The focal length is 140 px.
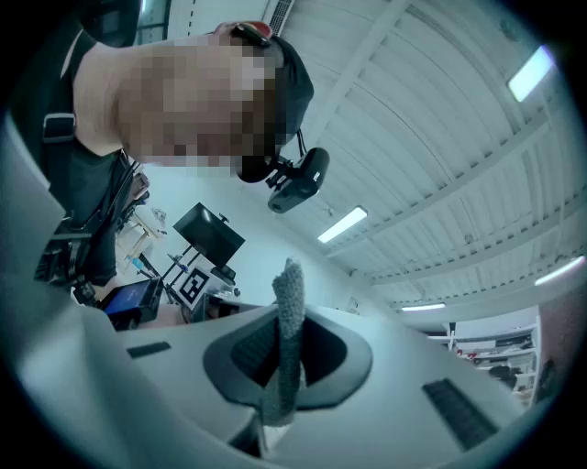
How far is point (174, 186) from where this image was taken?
253.4cm

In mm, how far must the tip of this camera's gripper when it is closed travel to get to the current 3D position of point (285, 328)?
25

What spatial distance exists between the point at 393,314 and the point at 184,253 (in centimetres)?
559.6

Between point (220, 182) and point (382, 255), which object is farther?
point (220, 182)

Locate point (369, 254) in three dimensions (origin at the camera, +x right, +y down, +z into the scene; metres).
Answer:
(1.628, 0.461, 2.708)

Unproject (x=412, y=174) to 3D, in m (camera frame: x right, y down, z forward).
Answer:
(1.442, -0.705, 1.284)

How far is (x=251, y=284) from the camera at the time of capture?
8.096 ft

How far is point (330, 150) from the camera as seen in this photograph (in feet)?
5.46

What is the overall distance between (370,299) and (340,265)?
50.85 inches

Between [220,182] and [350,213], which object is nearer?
[350,213]

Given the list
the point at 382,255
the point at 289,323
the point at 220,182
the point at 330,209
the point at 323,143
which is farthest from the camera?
the point at 220,182

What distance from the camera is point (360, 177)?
1.71m

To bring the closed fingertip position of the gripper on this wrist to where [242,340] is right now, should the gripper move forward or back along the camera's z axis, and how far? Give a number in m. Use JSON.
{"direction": "back", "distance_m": 0.023}

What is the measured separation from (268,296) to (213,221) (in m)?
1.74

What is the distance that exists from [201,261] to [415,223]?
3623 mm

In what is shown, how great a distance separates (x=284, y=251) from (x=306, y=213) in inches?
37.03

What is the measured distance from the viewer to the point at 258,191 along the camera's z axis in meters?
3.09

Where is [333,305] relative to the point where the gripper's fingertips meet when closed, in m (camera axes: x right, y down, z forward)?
(0.929, 1.613, 2.758)

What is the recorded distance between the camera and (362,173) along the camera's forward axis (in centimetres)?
165.4

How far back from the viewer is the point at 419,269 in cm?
215.5

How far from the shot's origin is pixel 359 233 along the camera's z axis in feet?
8.04

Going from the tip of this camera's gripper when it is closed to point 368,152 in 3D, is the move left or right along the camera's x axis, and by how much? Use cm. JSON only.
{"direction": "right", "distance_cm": 92.8}

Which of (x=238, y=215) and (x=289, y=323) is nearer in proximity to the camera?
(x=289, y=323)

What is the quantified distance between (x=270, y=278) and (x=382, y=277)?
2709 mm

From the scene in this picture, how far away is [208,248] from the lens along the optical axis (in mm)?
2152

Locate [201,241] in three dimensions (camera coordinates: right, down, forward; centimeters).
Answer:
(-159.2, 15.2, 213.8)

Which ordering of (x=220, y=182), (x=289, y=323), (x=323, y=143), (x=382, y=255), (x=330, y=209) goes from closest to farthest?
1. (x=289, y=323)
2. (x=323, y=143)
3. (x=330, y=209)
4. (x=382, y=255)
5. (x=220, y=182)
